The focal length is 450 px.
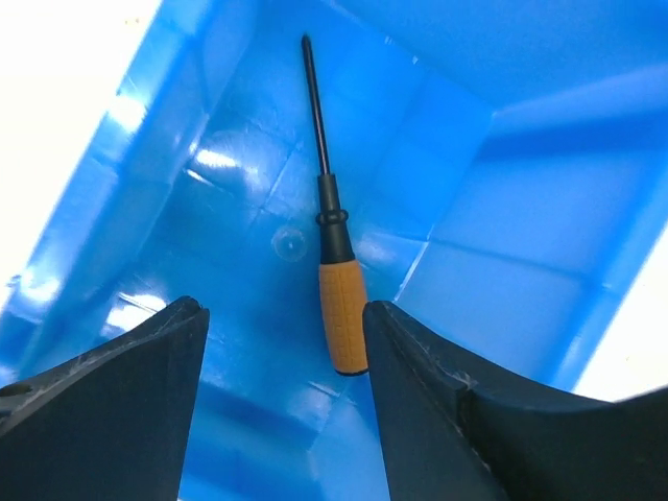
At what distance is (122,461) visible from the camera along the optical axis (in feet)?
0.264

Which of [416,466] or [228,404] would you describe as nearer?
[416,466]

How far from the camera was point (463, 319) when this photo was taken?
189 mm

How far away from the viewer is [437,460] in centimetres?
8.5

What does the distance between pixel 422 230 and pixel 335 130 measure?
2.66 inches

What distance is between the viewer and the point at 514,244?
18.3cm

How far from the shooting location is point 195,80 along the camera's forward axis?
13.7cm

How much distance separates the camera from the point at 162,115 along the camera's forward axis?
112 mm

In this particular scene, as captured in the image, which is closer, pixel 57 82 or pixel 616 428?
pixel 616 428

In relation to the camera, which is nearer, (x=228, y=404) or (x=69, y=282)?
(x=69, y=282)

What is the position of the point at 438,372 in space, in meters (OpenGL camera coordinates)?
(0.019, -0.023, -0.087)

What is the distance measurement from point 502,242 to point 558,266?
0.034 metres

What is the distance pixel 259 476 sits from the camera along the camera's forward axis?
19.8 cm

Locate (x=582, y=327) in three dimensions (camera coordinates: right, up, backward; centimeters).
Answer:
(7.3, -2.3, -14.0)

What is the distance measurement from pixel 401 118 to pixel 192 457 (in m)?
0.184

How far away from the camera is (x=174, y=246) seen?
0.209m

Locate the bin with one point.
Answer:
(165,157)

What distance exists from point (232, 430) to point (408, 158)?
0.529 ft

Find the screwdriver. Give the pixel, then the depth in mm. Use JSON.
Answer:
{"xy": [330, 213], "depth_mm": 218}
